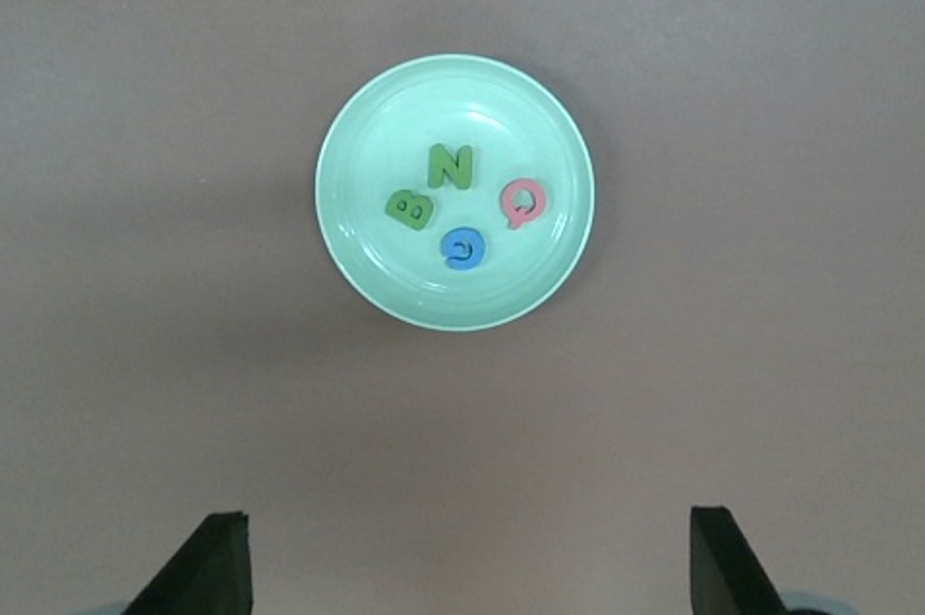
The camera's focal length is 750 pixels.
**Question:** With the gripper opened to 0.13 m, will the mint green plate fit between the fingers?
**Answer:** No

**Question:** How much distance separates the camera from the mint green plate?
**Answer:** Its depth is about 0.559 m.

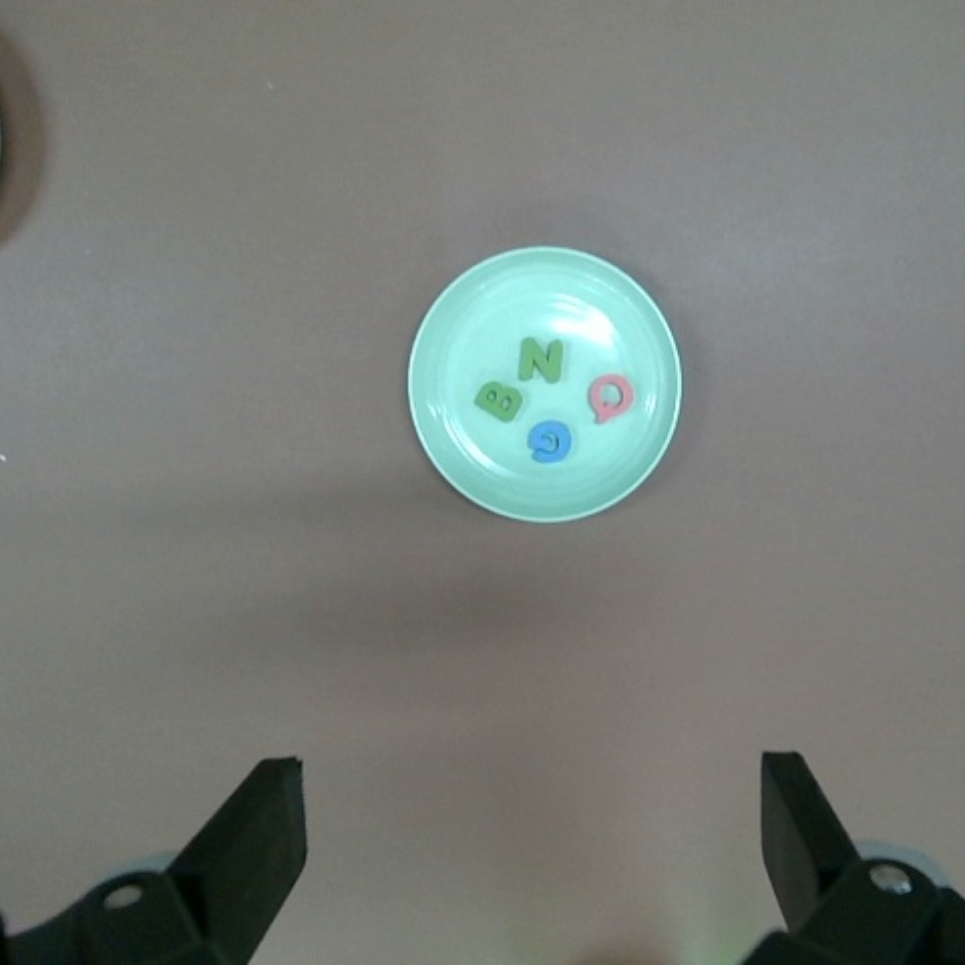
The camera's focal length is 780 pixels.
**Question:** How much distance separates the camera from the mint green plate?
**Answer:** Its depth is about 0.582 m.

